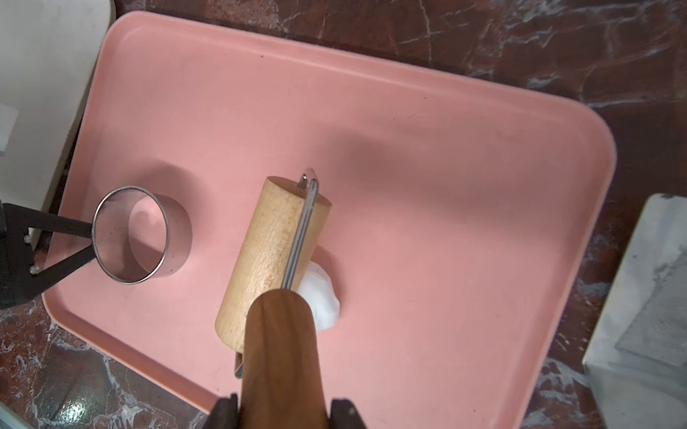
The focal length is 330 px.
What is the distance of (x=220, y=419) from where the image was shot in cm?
6.8

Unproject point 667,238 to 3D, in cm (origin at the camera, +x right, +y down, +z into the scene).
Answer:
(17.1, 1.3, 21.8)

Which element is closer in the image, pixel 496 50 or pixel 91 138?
pixel 496 50

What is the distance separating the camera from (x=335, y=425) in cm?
7.2

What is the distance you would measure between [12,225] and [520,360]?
34.3 cm

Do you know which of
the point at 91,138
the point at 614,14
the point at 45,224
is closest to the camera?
the point at 45,224

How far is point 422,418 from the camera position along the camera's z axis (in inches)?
9.30

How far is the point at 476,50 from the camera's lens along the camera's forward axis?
9.64 inches

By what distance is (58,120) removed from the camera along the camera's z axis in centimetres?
27.2

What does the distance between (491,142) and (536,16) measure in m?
0.08

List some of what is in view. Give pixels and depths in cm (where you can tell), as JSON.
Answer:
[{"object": "tan wooden rolling pin", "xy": [270, 251], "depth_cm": 17.1}, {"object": "pink tray", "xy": [434, 169], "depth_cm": 24.1}, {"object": "ring cutter", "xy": [136, 241]}]

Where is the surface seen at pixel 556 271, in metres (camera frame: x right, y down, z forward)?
(0.125, 0.033, 0.231)

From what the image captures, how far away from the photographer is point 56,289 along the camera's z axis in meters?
0.27

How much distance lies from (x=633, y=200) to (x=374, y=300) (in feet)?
0.53

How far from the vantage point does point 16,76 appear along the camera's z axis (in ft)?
0.92

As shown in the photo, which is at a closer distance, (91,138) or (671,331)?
(671,331)

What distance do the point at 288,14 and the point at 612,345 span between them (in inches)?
11.64

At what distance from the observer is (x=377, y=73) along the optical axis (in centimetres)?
24.5
